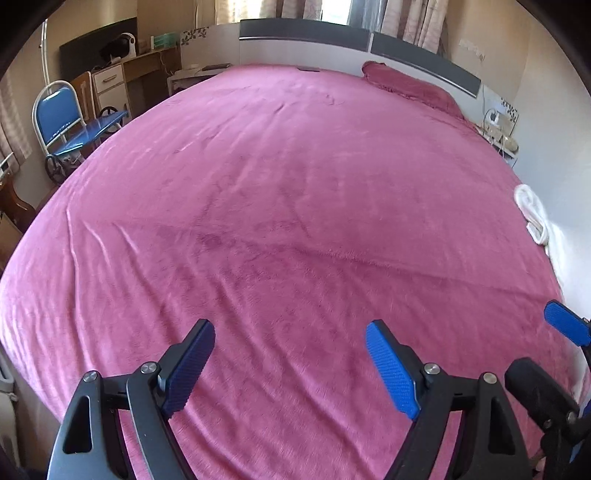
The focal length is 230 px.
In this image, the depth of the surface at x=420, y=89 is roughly 101.1 cm.
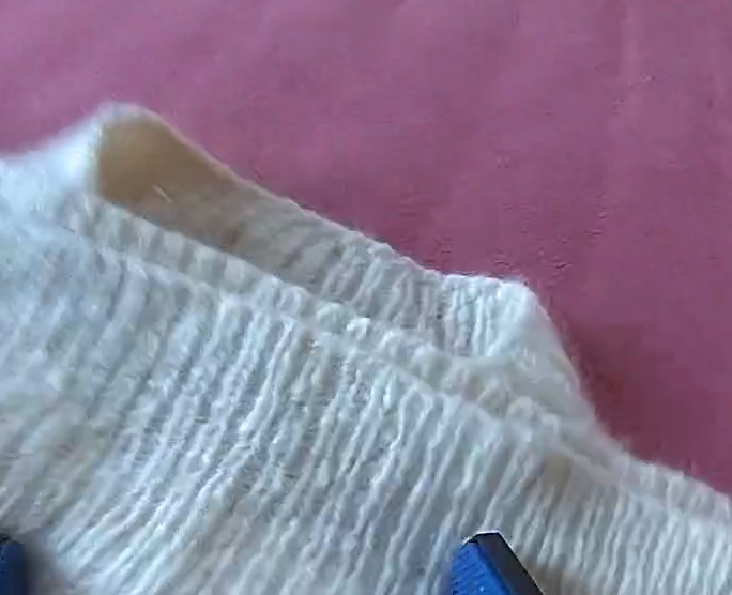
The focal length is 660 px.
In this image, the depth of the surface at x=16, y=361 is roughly 11.4 cm.
